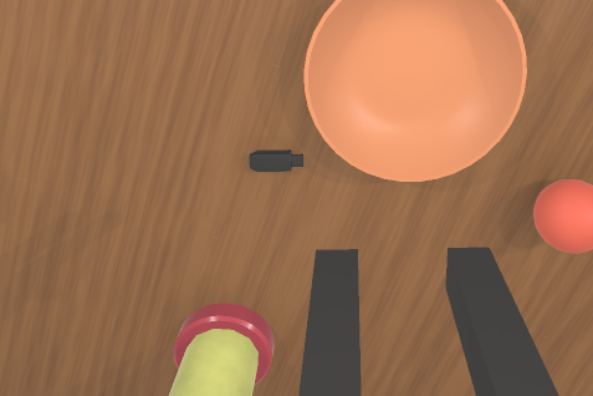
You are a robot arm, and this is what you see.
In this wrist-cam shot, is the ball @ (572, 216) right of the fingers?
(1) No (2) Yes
2
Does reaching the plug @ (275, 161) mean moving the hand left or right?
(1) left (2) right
1
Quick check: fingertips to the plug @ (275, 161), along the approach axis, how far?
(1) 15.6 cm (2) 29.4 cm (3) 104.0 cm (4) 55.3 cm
2
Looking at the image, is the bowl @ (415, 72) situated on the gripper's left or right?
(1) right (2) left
1
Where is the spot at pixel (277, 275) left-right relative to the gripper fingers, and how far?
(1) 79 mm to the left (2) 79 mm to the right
1
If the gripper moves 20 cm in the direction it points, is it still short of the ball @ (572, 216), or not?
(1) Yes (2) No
1
